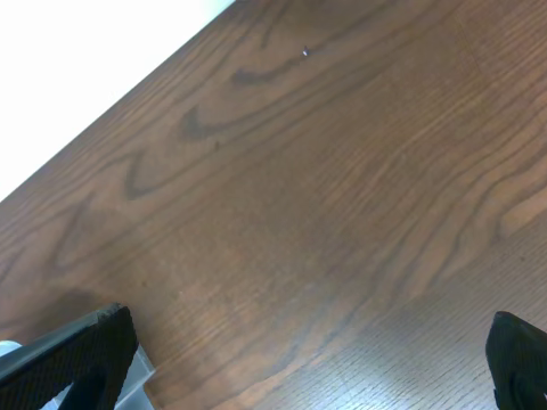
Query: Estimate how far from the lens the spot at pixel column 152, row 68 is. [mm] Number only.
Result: 421
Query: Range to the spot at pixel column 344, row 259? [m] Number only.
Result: 0.354
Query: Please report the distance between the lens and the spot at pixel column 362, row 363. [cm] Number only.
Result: 34.6
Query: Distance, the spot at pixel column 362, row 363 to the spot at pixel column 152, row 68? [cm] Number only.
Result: 38.2
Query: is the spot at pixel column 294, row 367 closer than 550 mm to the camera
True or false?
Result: true
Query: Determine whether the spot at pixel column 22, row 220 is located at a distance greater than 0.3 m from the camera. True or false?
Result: true
